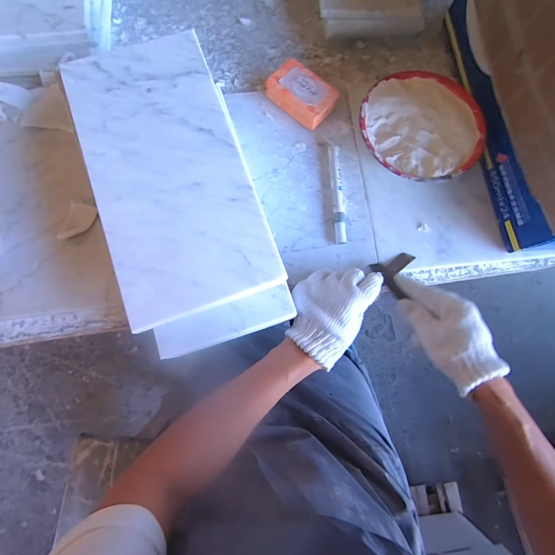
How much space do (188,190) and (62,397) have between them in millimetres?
1196

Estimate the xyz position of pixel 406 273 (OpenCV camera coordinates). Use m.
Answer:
(0.183, -0.005, 0.433)

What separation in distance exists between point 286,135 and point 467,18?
32.2 centimetres

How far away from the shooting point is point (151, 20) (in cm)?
51.1

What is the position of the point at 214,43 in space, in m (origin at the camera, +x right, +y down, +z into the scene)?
(-0.105, -0.386, 0.505)

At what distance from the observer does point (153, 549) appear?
211mm

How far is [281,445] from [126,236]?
0.306 metres

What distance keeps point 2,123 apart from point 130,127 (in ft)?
0.923

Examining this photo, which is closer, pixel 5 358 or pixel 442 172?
pixel 442 172

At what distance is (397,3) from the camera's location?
18.58 inches

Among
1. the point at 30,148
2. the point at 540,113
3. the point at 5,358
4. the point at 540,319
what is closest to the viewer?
the point at 540,113

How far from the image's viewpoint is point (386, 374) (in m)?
1.172

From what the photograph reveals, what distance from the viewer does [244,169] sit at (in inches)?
12.36

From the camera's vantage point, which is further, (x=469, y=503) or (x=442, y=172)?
(x=469, y=503)

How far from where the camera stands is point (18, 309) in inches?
15.62

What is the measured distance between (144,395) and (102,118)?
107.4cm

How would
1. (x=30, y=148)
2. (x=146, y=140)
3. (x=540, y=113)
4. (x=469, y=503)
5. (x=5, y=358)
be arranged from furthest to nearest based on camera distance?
(x=5, y=358), (x=469, y=503), (x=30, y=148), (x=540, y=113), (x=146, y=140)

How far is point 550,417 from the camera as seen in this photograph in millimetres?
1127

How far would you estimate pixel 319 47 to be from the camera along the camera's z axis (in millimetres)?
511

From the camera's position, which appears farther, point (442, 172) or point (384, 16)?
point (384, 16)

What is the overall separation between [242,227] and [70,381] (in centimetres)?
118.4

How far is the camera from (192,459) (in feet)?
0.937

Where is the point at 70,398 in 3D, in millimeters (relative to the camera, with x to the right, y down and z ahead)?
(-763, 445, 1126)
